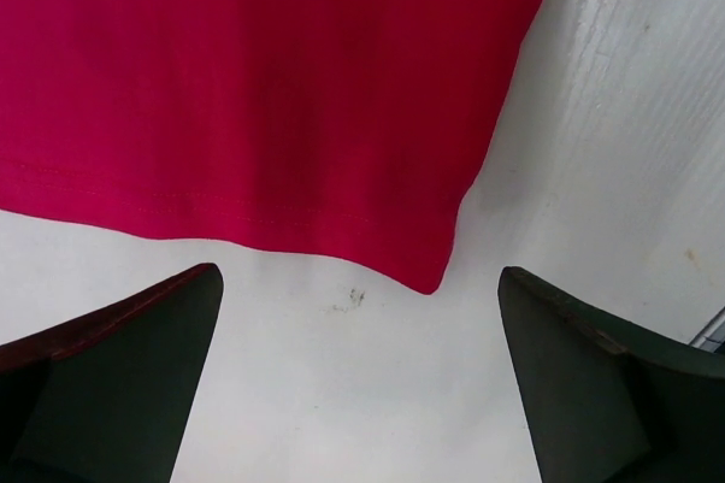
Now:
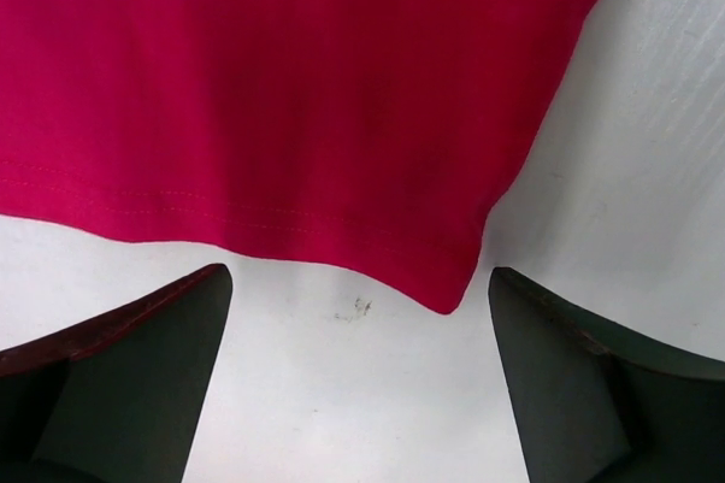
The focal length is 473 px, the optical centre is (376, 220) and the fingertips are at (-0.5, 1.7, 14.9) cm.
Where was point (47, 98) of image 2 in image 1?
[95, 115]
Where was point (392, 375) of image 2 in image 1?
[386, 366]
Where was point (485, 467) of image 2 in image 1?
[481, 468]
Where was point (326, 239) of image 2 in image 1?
[331, 232]
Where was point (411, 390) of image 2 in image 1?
[404, 383]
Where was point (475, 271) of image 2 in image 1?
[452, 253]
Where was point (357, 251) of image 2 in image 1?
[356, 242]
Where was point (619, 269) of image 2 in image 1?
[573, 253]
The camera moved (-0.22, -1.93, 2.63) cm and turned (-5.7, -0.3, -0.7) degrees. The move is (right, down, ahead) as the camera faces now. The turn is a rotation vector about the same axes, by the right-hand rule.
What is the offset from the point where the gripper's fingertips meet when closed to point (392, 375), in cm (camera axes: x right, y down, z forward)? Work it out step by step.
In image 1: (386, 366)
Lens distortion: small
Corrected for the turn = (386, 366) rotated by (5.7, 0.3, 0.7) degrees = (387, 316)
Parallax in y = 316 − 375 = -59 px
Pixels from centre = 316 − 220 = 96 px
Depth = (focal length × move down − pixels from centre × move ahead) ÷ parallax = (473 × (-1.93) − 96 × 2.63) ÷ (-59) = (-912.89 − 252.48) ÷ (-59) = -1165.37 ÷ (-59) = 19.8 cm
Right of the camera = (x − centre x) × depth ÷ focal length = (392 − 376) × 19.8 ÷ 473 = 0.7 cm
Down from the camera = (y − centre y) × depth ÷ focal length = (375 − 220) × 19.8 ÷ 473 = 6.5 cm
Offset = (right, down, depth) − fingertips = (0.7, 6.5, 19.8) − (-0.5, 1.7, 14.9) = (1.2, 4.8, 4.9) cm
Is that point where the fingertips would close? no
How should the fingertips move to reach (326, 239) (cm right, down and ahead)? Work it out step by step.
In image 1: (331, 232)
Lens distortion: small
Corrected for the turn = (331, 232) rotated by (5.7, 0.3, 0.7) degrees = (334, 184)
Parallax in y = 184 − 239 = -55 px
Pixels from centre = 184 − 220 = -36 px
Depth = (focal length × move down − pixels from centre × move ahead) ÷ parallax = (473 × (-1.93) − (-36) × 2.63) ÷ (-55) = (-912.89 − (-94.68)) ÷ (-55) = -818.21 ÷ (-55) = 14.9 cm
Right of the camera = (x − centre x) × depth ÷ focal length = (326 − 376) × 14.9 ÷ 473 = -1.6 cm
Down from the camera = (y − centre y) × depth ÷ focal length = (239 − 220) × 14.9 ÷ 473 = 0.6 cm
Offset = (right, down, depth) − fingertips = (-1.6, 0.6, 14.9) − (-0.5, 1.7, 14.9) = (-1.1, -1.1, 0.0) cm
Is that point where the fingertips would close? maybe
